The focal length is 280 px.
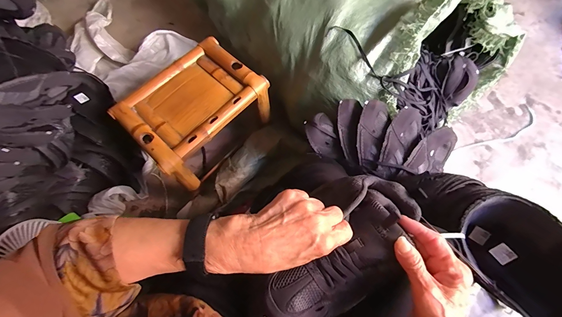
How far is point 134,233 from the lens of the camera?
27.5cm

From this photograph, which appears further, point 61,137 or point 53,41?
point 53,41

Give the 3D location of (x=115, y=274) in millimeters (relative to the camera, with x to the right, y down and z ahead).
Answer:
(-162, 114, 271)

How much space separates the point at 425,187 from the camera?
1.724 feet

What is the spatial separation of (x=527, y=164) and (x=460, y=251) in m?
0.761

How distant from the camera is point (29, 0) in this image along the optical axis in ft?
2.490

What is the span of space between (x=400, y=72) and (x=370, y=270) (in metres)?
0.491

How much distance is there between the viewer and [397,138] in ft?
1.954

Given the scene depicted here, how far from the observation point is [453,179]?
50.1 cm

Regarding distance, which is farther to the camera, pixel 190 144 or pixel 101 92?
pixel 101 92

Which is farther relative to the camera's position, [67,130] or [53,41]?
[53,41]

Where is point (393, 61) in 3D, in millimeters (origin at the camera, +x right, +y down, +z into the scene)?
(264, -226, 648)

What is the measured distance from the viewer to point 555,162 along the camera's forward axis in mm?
927

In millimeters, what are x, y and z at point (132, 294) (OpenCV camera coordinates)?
(-171, 156, 319)

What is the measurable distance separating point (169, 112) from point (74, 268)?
55.2 cm

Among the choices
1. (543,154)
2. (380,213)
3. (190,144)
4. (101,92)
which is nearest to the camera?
(380,213)

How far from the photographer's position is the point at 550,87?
40.52 inches

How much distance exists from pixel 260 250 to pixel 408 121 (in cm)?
46.9

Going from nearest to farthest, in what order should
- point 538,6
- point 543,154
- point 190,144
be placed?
point 190,144 → point 543,154 → point 538,6

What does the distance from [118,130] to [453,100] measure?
895mm

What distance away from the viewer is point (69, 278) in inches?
10.29

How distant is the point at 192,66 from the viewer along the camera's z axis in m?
0.812

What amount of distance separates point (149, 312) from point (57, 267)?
158 millimetres
